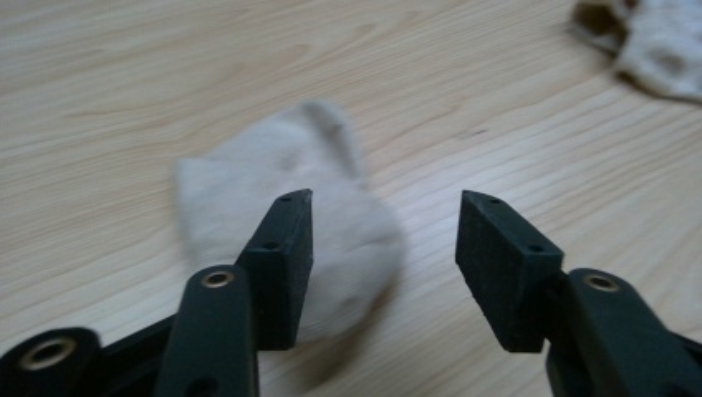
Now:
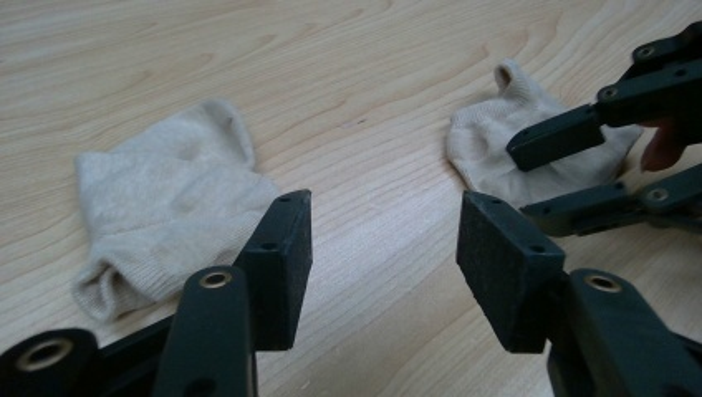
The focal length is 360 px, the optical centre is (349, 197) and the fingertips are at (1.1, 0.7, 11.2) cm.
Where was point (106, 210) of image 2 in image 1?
[209, 232]
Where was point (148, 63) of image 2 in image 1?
[240, 55]
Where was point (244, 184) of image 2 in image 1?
[355, 209]
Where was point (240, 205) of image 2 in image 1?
[355, 236]
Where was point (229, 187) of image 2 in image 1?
[338, 212]
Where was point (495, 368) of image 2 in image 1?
out of view
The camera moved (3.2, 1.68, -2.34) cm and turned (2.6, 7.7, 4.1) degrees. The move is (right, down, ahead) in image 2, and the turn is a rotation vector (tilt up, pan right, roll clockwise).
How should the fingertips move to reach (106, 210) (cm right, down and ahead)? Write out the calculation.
Same point in image 1: (209, 232)
Lens distortion: small
Without the rotation = (209, 232) rotated by (-2.6, -7.7, -4.1) degrees = (153, 264)
Parallax in y = 264 − 210 = 54 px
Pixels from centre = 264 − 197 = 67 px
Depth = (focal length × move down − pixels from centre × move ahead) ÷ parallax = (360 × 1.68 − 67 × (-2.34)) ÷ 54 = (604.8 − (-156.78)) ÷ 54 = 761.58 ÷ 54 = 14.1 cm
Right of the camera = (x − centre x) × depth ÷ focal length = (106 − 349) × 14.1 ÷ 360 = -9.5 cm
Down from the camera = (y − centre y) × depth ÷ focal length = (210 − 197) × 14.1 ÷ 360 = 0.5 cm
Offset = (right, down, depth) − fingertips = (-9.5, 0.5, 14.1) − (1.1, 0.7, 11.2) = (-10.6, -0.2, 2.9) cm
Between the fingers? no
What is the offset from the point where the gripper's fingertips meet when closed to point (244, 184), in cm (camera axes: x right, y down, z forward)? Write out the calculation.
Same point in image 1: (355, 209)
Lens distortion: small
Without the rotation = (355, 209) rotated by (-2.6, -7.7, -4.1) degrees = (308, 227)
Parallax in x = 308 − 244 = 64 px
Pixels from centre = 308 − 349 = -41 px
Depth = (focal length × move right − pixels from centre × move ahead) ÷ parallax = (360 × 3.2 − (-41) × (-2.34)) ÷ 64 = (1152 − 95.94) ÷ 64 = 1056.06 ÷ 64 = 16.5 cm
Right of the camera = (x − centre x) × depth ÷ focal length = (244 − 349) × 16.5 ÷ 360 = -4.8 cm
Down from the camera = (y − centre y) × depth ÷ focal length = (184 − 197) × 16.5 ÷ 360 = -0.6 cm
Offset = (right, down, depth) − fingertips = (-4.8, -0.6, 16.5) − (1.1, 0.7, 11.2) = (-5.9, -1.3, 5.3) cm
Between the fingers? no
